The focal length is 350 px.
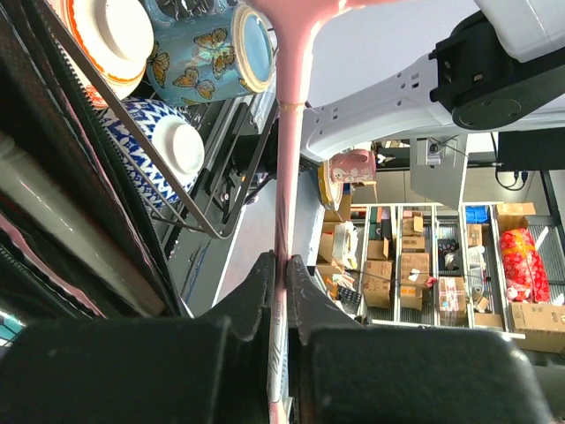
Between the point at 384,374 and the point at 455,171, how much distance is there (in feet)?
3.811

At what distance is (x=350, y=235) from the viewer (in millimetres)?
3031

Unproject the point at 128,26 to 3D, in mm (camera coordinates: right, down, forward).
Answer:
(-119, -145, 262)

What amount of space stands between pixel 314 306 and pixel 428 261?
4302mm

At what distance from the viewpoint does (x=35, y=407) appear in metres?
0.029

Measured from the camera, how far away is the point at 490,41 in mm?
303

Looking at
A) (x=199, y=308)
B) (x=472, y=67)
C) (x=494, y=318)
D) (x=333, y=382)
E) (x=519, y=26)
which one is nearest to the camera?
(x=333, y=382)

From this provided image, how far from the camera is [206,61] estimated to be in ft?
1.101

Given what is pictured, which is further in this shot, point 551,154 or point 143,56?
point 551,154

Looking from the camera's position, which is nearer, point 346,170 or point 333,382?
point 333,382

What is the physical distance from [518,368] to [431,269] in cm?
430.5

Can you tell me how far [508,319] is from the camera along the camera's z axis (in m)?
3.482

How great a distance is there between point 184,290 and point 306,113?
0.951 feet

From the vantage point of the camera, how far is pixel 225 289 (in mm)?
552

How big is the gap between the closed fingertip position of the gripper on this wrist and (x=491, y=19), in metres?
0.252

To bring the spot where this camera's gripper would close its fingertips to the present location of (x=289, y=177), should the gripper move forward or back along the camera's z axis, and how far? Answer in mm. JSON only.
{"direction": "back", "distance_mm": 40}

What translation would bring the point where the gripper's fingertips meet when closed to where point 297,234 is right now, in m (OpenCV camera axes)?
(0.035, 0.029, 0.723)

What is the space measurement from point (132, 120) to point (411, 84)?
0.910 feet

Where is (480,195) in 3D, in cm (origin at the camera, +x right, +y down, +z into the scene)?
(236.6, -23.5, 410.5)

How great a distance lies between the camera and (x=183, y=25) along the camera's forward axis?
0.343 metres

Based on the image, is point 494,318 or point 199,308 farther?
point 494,318

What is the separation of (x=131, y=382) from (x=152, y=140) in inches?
12.26

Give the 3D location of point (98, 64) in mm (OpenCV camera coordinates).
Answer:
(-139, -113, 256)

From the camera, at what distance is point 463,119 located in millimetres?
334

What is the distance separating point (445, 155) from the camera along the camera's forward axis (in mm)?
1046

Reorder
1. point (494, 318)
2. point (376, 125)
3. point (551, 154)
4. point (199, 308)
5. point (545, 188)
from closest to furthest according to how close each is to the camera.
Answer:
point (376, 125) → point (199, 308) → point (551, 154) → point (494, 318) → point (545, 188)

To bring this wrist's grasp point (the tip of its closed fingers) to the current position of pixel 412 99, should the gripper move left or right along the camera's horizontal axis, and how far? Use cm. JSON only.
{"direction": "right", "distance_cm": 13.5}
